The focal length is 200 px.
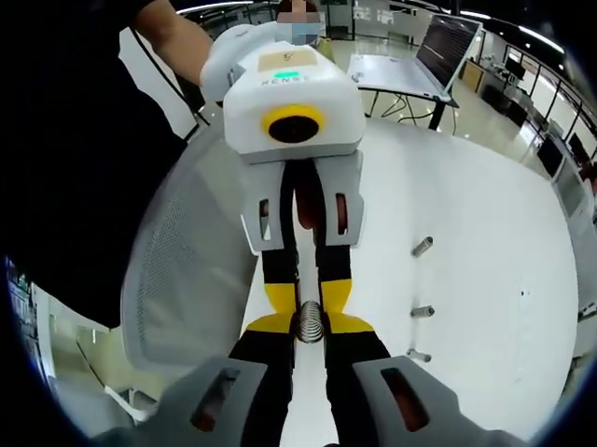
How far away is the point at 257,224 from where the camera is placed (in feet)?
0.41

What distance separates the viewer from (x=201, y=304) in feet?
0.95

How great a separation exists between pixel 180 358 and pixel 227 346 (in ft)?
0.31

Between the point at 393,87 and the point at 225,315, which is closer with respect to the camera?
the point at 225,315

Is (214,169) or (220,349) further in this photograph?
(214,169)

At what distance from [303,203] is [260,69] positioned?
0.10m

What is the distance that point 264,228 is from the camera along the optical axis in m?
0.13

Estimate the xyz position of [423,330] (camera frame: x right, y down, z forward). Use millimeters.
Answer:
(185, 163, 242)

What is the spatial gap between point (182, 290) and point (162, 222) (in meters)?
0.12

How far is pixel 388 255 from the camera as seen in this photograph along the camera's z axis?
0.31 m

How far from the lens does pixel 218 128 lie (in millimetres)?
286

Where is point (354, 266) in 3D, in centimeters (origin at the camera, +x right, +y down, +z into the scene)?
(7.6, 6.3, 30.5)

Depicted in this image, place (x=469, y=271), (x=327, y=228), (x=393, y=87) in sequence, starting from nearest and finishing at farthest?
1. (x=327, y=228)
2. (x=469, y=271)
3. (x=393, y=87)

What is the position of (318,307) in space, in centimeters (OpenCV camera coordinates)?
(0.8, 5.5, 12.7)

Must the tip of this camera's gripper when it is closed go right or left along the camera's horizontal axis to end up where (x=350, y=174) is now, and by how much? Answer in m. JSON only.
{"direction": "right", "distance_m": 0.024}

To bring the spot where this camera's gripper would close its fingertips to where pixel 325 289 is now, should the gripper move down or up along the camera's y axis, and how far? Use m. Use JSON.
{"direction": "up", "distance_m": 0.022}

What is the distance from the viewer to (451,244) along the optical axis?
0.30 metres

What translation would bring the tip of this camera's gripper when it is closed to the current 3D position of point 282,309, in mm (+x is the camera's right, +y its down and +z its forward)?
(-21, -6, 0)

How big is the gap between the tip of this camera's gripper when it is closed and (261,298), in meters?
0.19

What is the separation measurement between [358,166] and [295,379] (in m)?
0.29

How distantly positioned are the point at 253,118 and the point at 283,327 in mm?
98

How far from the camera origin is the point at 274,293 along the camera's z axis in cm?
12.6

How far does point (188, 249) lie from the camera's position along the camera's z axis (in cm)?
28.4

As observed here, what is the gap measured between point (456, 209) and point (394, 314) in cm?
26.5

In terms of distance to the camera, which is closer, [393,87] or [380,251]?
[380,251]

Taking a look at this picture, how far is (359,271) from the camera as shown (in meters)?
0.30

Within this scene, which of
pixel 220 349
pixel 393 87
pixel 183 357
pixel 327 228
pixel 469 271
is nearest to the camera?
pixel 327 228
